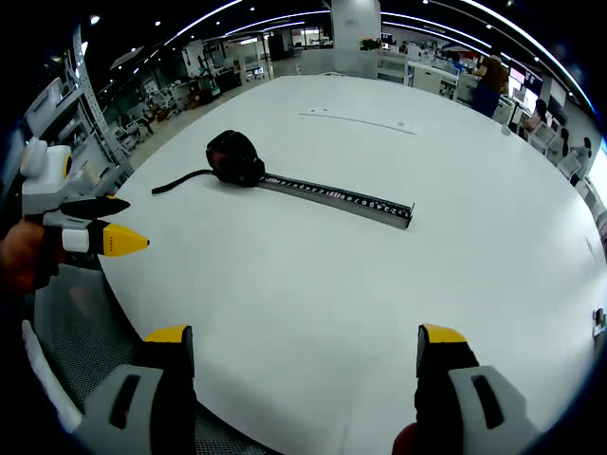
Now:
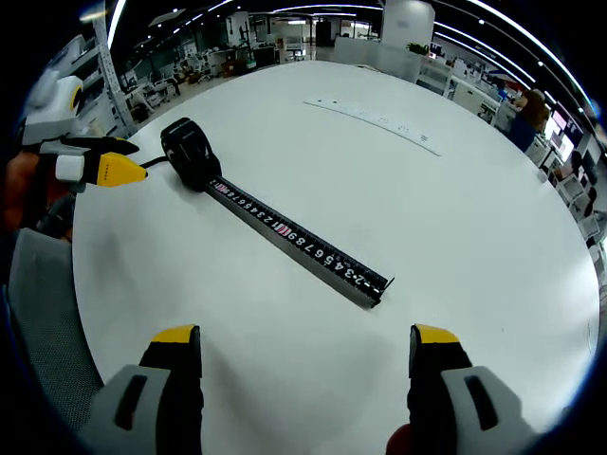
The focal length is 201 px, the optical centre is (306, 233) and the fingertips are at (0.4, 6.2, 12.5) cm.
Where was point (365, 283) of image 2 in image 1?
[398, 212]
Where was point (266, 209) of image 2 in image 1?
[317, 186]
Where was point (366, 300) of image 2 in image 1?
[401, 221]
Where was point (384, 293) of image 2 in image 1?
[410, 219]
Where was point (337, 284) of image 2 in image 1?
[381, 218]
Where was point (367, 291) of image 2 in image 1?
[401, 215]
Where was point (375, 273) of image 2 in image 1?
[402, 205]
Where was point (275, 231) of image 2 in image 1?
[330, 197]
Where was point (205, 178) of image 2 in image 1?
[255, 176]
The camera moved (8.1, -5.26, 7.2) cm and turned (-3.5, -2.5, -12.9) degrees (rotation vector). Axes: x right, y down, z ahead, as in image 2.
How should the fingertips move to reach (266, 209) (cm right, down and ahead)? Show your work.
Match in image 1: (317, 186)
Lens distortion: small
Without the rotation = (317, 186) rotated by (3.5, 2.5, 12.9) degrees = (338, 177)
Parallax in x = 338 - 266 = 72 px
Pixels from centre = 338 - 306 = 32 px
Depth = (focal length * move right - pixels from centre * move ahead) / parallax = (201 * 8.1 - 32 * 7.2) / 72 = (1628.1 - 230.4) / 72 = 1397.7 / 72 = 19.4 cm
Right of the camera = (x - centre x) * depth / focal length = (266 - 306) * 19.4 / 201 = -3.9 cm
Down from the camera = (y - centre y) * depth / focal length = (209 - 233) * 19.4 / 201 = -2.3 cm
From the fingertips = (right, down, depth) - fingertips = (-3.9, -2.3, 19.4) - (0.4, 6.2, 12.5) = (-4.3, -8.5, 6.9) cm
Between the fingers? no
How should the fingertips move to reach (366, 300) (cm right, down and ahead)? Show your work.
Match in image 1: (401, 221)
Lens distortion: small
Without the rotation = (401, 221) rotated by (3.5, 2.5, 12.9) degrees = (414, 231)
Parallax in y = 231 - 300 = -69 px
Pixels from centre = 231 - 233 = -2 px
Depth = (focal length * move down - pixels from centre * move ahead) / parallax = (201 * (-5.26) - (-2) * 7.2) / (-69) = (-1057.26 - (-14.4)) / (-69) = -1042.86 / (-69) = 15.1 cm
Right of the camera ~ 4.8 cm
Down from the camera ~ 5.4 cm
From the fingertips = (right, down, depth) - fingertips = (4.8, 5.4, 15.1) - (0.4, 6.2, 12.5) = (4.4, -0.8, 2.6) cm
Between the fingers? no
